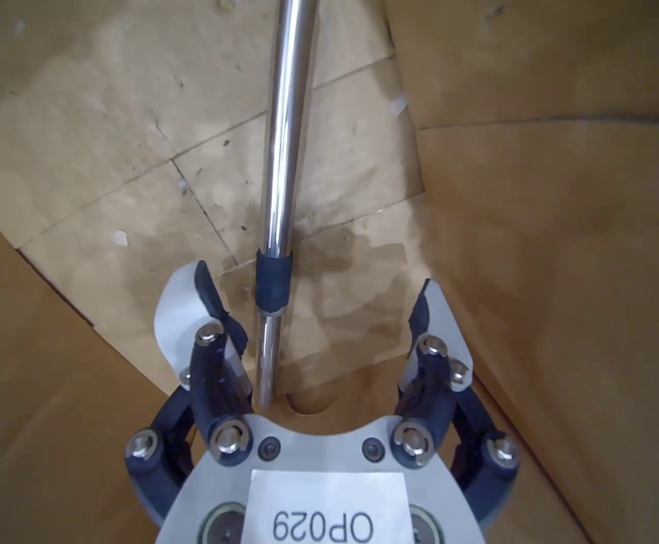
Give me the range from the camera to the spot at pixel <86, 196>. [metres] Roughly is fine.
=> Roughly 0.48 m from the viewpoint.
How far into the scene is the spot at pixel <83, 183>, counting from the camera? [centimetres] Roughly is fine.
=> Looks like 47 cm.
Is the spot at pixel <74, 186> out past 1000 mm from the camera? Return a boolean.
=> false
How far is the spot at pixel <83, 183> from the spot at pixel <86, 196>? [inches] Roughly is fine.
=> Around 1 in.
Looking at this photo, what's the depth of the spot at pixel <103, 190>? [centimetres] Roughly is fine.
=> It's about 48 cm away.
